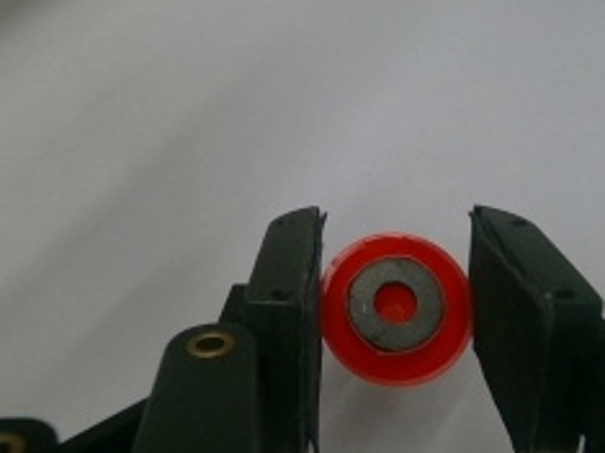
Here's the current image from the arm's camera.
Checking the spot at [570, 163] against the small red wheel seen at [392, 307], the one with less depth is the small red wheel seen at [392, 307].
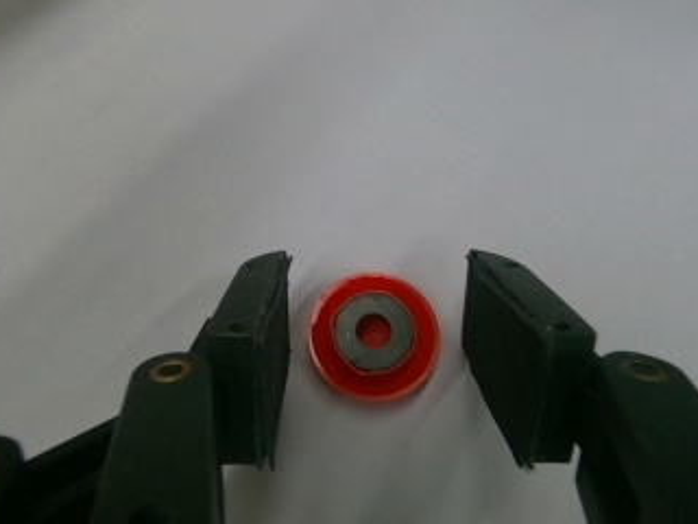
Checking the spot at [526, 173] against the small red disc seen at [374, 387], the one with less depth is the small red disc seen at [374, 387].
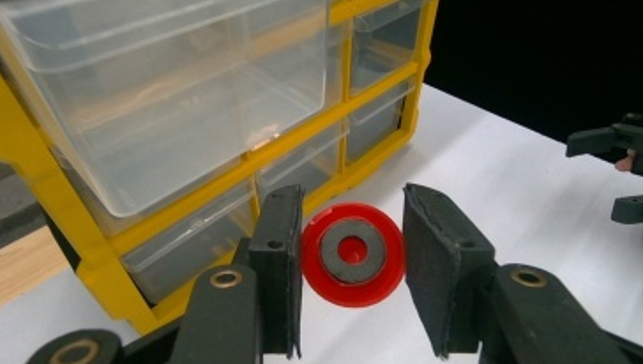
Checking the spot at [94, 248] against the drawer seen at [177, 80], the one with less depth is the drawer seen at [177, 80].
